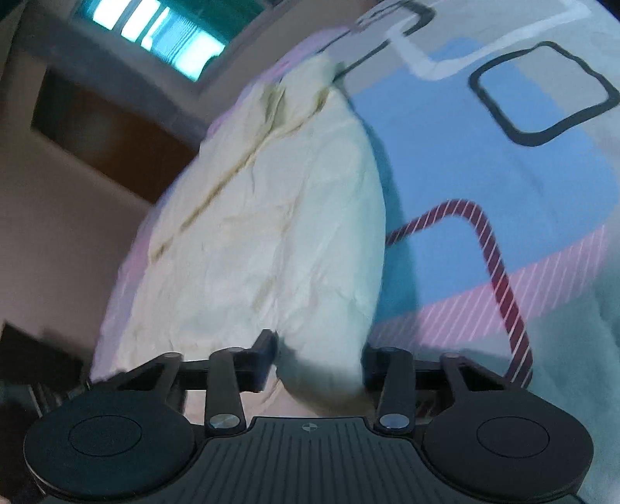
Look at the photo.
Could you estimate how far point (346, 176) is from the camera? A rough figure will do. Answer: 16 cm
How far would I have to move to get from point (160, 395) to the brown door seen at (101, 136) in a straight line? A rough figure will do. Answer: 262 cm
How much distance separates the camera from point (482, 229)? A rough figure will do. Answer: 13 cm
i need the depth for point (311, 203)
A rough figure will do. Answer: 16 cm
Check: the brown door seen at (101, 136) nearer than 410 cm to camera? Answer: Yep
